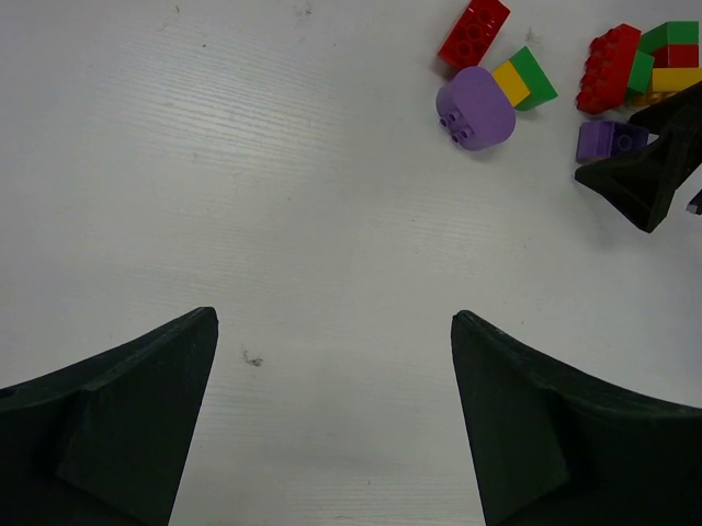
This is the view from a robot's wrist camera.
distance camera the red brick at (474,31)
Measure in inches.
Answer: around 13.1 in
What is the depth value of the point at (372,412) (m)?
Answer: around 0.357 m
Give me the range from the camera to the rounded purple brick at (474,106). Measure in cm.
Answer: around 32.2 cm
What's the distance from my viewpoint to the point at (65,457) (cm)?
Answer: around 7.1 cm
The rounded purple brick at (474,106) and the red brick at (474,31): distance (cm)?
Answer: around 6.5 cm
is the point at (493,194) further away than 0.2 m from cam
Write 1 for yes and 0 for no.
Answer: 1
